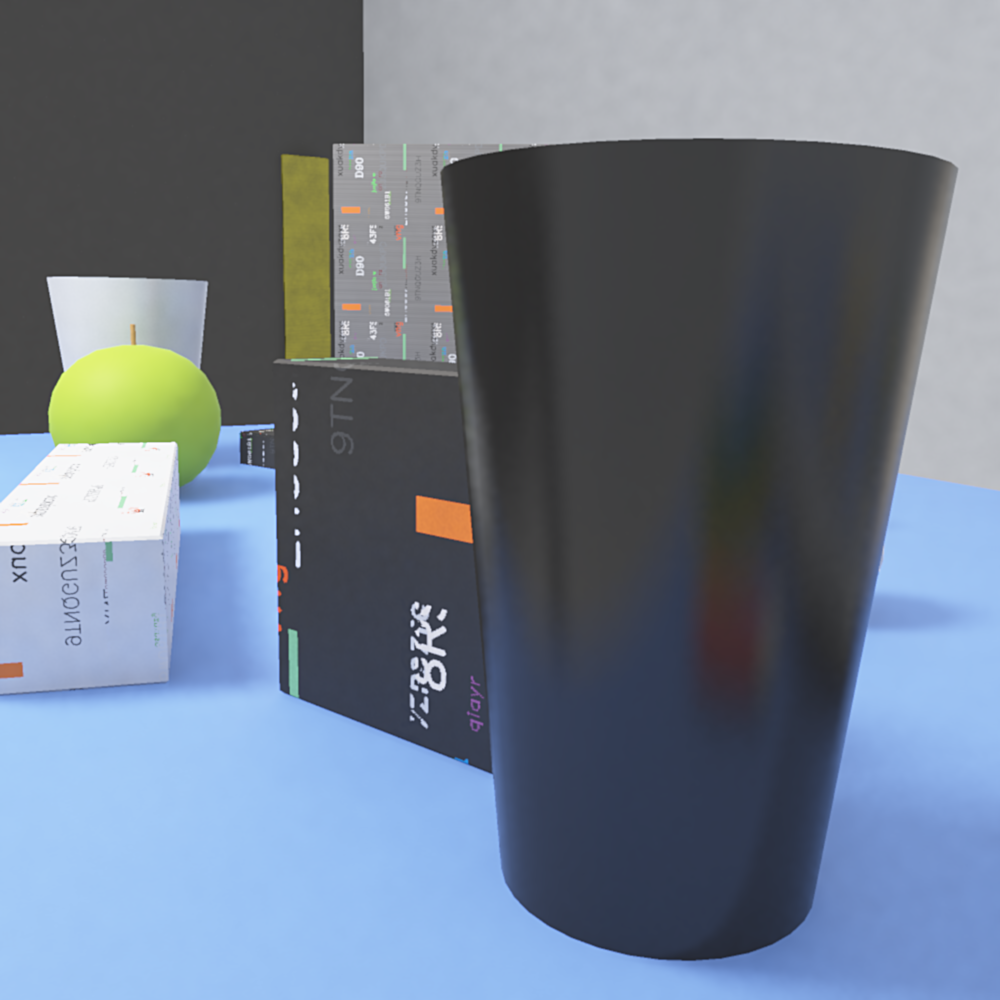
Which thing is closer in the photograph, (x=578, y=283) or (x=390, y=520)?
(x=578, y=283)

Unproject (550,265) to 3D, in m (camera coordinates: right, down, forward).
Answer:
(0.006, -0.030, 0.133)

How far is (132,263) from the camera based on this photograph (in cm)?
307.0

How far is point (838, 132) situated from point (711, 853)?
9.494ft

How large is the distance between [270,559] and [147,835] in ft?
0.69

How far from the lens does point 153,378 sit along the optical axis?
48.1 centimetres

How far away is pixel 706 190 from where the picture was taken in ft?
0.40

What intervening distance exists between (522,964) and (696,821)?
0.111 feet

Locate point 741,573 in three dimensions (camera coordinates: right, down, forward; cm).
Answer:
(3.2, 1.0, 13.7)

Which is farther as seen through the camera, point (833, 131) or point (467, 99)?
point (467, 99)

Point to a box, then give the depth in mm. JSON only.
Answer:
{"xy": [90, 569], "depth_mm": 251}

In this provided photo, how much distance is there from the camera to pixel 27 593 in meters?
0.25

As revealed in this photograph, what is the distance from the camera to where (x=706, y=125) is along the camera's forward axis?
2938 mm

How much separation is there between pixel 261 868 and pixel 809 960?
3.54 inches

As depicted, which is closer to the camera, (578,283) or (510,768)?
(578,283)

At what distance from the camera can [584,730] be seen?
0.15 m

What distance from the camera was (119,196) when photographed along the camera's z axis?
9.875 feet

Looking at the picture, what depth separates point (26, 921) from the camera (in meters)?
0.16
